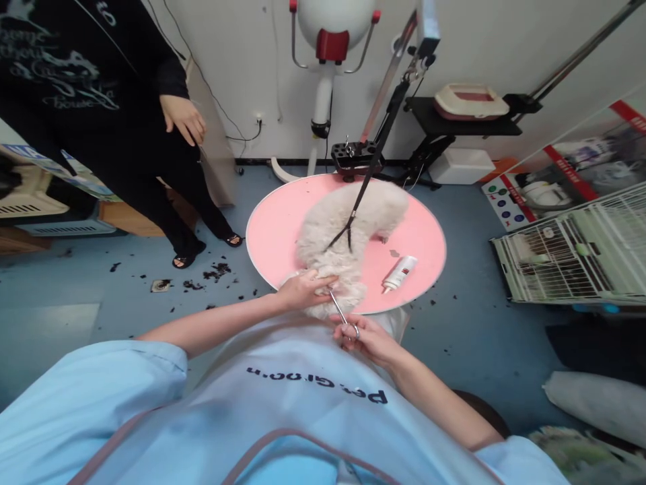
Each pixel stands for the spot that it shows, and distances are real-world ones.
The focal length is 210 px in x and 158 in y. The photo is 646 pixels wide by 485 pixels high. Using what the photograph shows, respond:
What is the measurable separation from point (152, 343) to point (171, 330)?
32mm

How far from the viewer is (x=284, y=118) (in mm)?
1500

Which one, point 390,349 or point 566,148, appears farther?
point 566,148

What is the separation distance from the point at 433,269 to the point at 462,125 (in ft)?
4.29

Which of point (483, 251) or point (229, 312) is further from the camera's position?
point (483, 251)

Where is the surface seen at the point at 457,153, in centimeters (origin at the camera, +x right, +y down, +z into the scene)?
(114.5, -101.1, 187.1)

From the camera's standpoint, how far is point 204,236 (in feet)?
5.29

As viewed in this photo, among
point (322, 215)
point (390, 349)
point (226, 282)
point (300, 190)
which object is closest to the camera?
point (390, 349)

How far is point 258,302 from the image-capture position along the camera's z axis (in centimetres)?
39.5

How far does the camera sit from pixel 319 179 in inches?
34.98

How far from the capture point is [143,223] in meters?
1.51

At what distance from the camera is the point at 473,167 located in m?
1.94

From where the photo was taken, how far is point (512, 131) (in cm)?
135.4

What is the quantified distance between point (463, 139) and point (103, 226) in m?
2.85

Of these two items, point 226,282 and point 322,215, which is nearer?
point 322,215

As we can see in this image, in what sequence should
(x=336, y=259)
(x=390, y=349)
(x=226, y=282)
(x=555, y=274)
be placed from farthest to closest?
(x=555, y=274), (x=226, y=282), (x=336, y=259), (x=390, y=349)

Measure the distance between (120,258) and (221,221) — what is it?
924 millimetres

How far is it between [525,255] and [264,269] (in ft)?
6.32

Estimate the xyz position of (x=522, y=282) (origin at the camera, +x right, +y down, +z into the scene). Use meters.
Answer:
(1.497, 0.401, 1.638)

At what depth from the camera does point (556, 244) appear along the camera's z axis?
157.6cm

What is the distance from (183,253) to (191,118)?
1213 mm

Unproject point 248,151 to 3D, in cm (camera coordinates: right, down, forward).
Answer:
(-60.3, -97.5, 170.4)

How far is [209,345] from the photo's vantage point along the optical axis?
30.7cm
